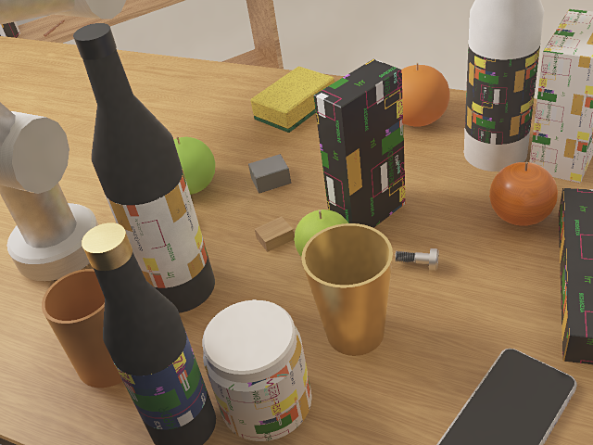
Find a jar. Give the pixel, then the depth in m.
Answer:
(257,370), 0.533 m

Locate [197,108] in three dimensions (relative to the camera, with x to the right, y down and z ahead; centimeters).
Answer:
(-14.7, -17.0, 102.5)

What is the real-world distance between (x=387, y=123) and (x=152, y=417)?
368 millimetres

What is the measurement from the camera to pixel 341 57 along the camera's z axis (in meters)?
2.708

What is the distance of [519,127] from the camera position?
2.589 ft

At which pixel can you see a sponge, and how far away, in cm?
(290, 98), 94.6 cm

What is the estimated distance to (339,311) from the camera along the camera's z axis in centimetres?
60.0

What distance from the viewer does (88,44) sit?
0.543 metres

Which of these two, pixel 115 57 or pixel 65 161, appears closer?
pixel 115 57

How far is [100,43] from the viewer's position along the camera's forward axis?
21.46 inches

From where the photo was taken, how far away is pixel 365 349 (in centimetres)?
64.7

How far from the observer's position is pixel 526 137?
0.810m

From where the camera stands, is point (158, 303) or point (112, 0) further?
point (112, 0)

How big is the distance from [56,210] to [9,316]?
0.411 ft

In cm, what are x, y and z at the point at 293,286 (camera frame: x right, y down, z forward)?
(-0.3, 6.8, 72.9)

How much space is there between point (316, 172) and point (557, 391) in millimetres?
403

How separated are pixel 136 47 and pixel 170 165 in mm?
2550

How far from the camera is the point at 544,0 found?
284.5 cm

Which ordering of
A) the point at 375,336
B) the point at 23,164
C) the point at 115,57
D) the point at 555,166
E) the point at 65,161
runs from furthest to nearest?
the point at 555,166
the point at 65,161
the point at 23,164
the point at 375,336
the point at 115,57
